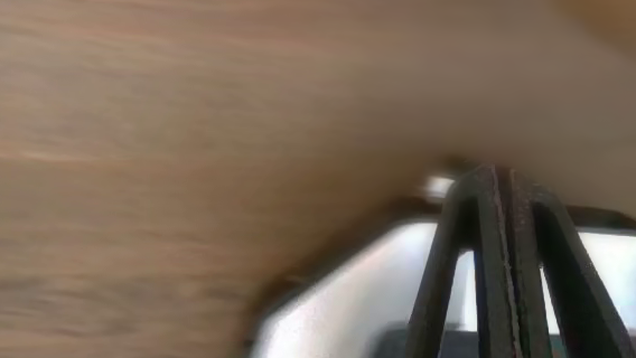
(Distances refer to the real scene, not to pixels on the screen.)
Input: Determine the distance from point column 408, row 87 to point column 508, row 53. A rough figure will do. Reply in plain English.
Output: A string stretched from point column 408, row 87 to point column 508, row 53 would measure 13 cm.
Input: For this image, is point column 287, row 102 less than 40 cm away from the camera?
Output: Nope.
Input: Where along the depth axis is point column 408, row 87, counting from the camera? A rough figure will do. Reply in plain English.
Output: The camera sees point column 408, row 87 at a depth of 87 cm.
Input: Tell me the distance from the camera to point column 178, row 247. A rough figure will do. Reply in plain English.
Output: The range from the camera to point column 178, row 247 is 92 cm.
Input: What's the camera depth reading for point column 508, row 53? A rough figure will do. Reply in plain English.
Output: Point column 508, row 53 appears at a camera distance of 86 cm.
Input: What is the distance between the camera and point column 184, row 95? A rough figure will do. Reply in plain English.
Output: Point column 184, row 95 appears at a camera distance of 87 cm.
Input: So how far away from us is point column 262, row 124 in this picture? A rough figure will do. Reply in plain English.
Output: In camera coordinates, point column 262, row 124 has a depth of 88 cm.
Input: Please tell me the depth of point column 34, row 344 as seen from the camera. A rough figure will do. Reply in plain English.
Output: Looking through the camera, point column 34, row 344 is about 96 cm away.
